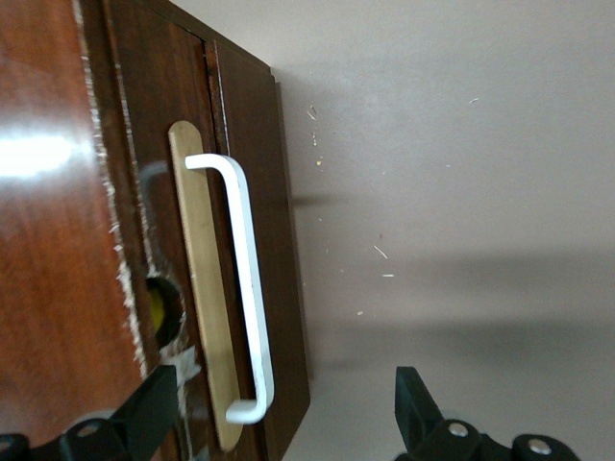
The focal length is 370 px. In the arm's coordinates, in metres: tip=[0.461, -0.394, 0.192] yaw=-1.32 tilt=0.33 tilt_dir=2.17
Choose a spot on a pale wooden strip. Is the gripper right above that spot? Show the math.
Pale wooden strip: pixel (202, 298)
Going straight down, the gripper lands at: (364, 260)
Offset right in the image ≈ -0.059 m
Offset up in the image ≈ 0.020 m, ignoring height (the point only appears below the landing spot because of the viewpoint)
Image right, in the arm's axes = (cos(yaw), sin(yaw)) = (cos(-1.32), sin(-1.32)) = (0.248, -0.969)
Image up, in the arm's axes = (-sin(yaw), cos(yaw)) = (0.969, 0.248)
Move = offset right × image right + offset up × image up = -0.059 × (0.248, -0.969) + 0.020 × (0.969, 0.248) = (0.005, 0.062) m
New position = tip + move = (0.461, -0.394) + (0.005, 0.062) = (0.466, -0.332) m
Length of the move = √(0.005² + 0.062²) = 0.062 m
Lined up (within 0.02 m)? 0.062 ≥ 0.02, so no
